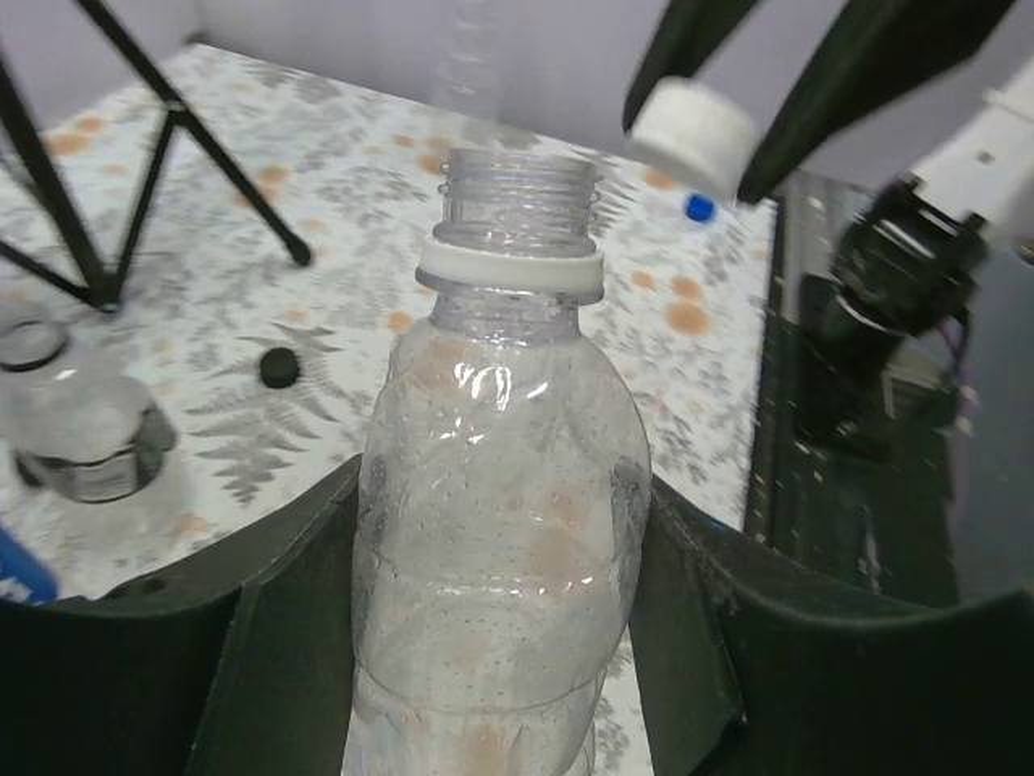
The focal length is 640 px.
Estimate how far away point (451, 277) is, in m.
0.097
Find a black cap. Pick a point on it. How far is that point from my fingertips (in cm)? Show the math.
Where the fingertips would meet: at (498, 470), depth ≈ 14.9 cm
Black cap: at (280, 367), depth ≈ 44.1 cm
Ahead = object depth - fingertip depth = 44.1 - 14.9 = 29.2 cm
Right of the fingertips ≈ -15.5 cm
Down from the fingertips ≈ -3.6 cm
Total distance = sqrt(ahead^2 + right^2 + down^2) = sqrt(29.2^2 + (-15.5)^2 + (-3.6)^2) = 33.3 cm
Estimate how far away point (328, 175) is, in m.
0.613
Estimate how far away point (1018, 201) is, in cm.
38.2
